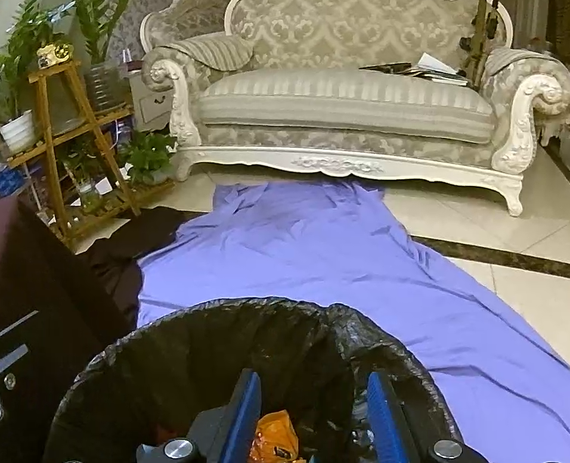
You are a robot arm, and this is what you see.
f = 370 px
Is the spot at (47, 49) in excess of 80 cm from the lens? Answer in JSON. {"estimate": true}
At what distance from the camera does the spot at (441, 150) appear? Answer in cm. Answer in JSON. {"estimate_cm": 136}
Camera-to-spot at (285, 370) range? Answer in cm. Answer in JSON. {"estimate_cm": 28}
